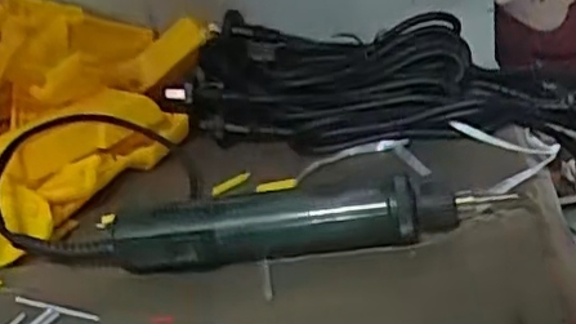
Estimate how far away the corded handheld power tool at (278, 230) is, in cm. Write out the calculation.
Opposite edges: (102, 245), (517, 196)
True size across the line of sight ≈ 25.8 cm
Size in the image = √((517 - 102)² + (245 - 196)²) = 418 px
Focal length ≈ 770 px
Distance from the camera = focal length · true size / size in the image = 770 · 25.8 / 418 = 47.5 cm
